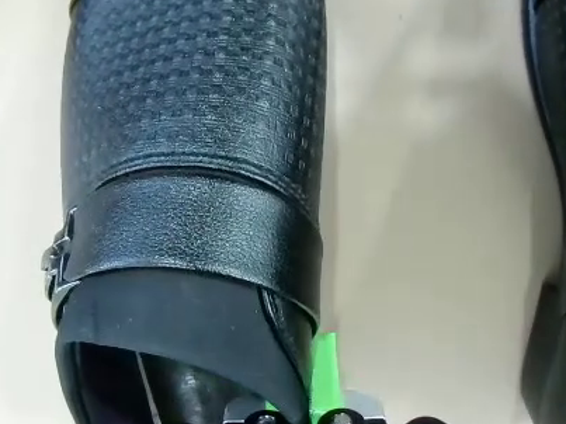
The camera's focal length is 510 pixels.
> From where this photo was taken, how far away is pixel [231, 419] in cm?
Approx. 10.0 centimetres.
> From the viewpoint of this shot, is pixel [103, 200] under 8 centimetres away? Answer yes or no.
No.
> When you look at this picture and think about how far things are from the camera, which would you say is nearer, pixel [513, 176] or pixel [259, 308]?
Pixel [259, 308].
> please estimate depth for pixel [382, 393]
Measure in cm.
Approx. 21.7 centimetres.
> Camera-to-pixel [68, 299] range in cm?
Approx. 10.7 centimetres.
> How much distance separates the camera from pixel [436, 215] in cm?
Approx. 19.4 centimetres.
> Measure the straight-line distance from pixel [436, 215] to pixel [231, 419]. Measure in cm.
Approx. 12.5 centimetres.
